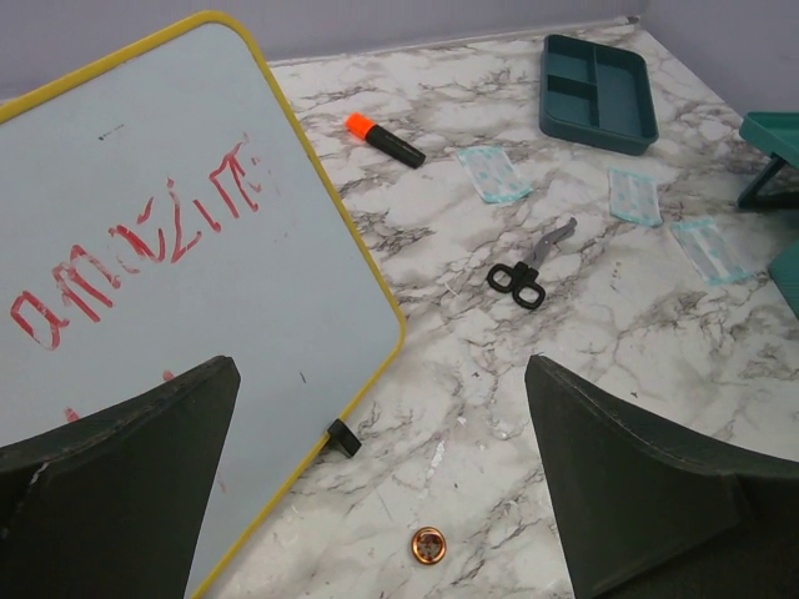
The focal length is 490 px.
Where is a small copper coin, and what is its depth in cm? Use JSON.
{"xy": [428, 545], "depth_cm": 36.2}
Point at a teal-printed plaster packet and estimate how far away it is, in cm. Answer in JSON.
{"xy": [490, 169], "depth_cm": 59.6}
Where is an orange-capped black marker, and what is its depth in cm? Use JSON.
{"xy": [372, 134], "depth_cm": 58.2}
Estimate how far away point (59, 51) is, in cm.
55.3
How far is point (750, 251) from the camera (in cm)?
58.0
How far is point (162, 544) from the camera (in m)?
0.104
